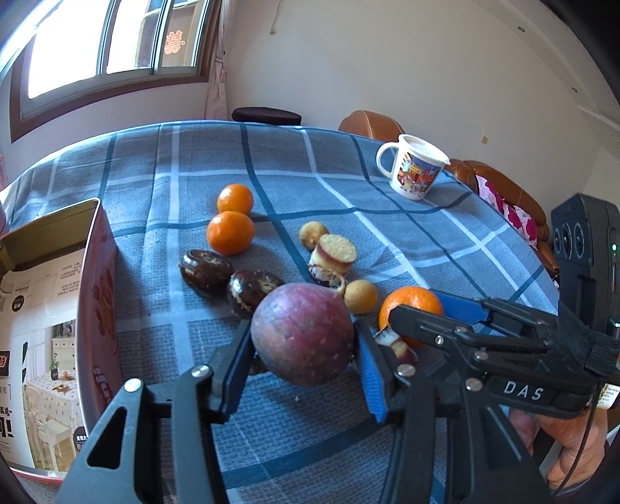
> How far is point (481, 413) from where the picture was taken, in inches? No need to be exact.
2in
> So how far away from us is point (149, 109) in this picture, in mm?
1076mm
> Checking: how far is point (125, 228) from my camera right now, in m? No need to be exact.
0.18m
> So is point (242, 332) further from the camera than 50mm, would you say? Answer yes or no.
yes
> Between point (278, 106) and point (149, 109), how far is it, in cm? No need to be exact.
132cm
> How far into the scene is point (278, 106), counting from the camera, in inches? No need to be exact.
78in
